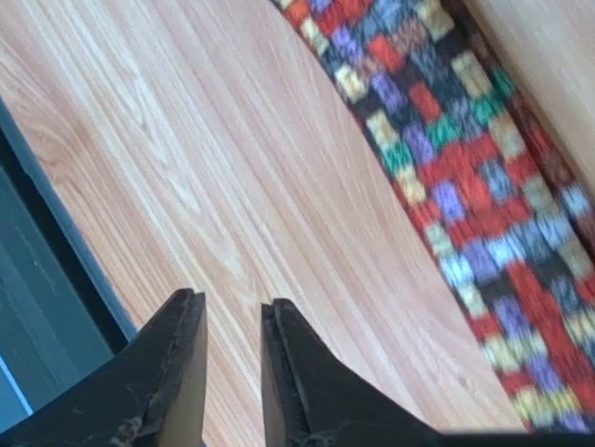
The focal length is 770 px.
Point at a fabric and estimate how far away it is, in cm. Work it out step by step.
Location: (568, 322)
Edge pixels: (370, 141), (494, 58)
Span in the image = sqrt((494 - 370)^2 + (141 - 58)^2) = 149 px
Actual span ≈ 3.4 cm
Distance = focal length * actual span / span in the image = 770 * 3.4 / 149 = 17.6 cm
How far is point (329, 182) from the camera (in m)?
0.21
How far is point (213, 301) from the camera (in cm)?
27.7
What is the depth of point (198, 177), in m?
0.26
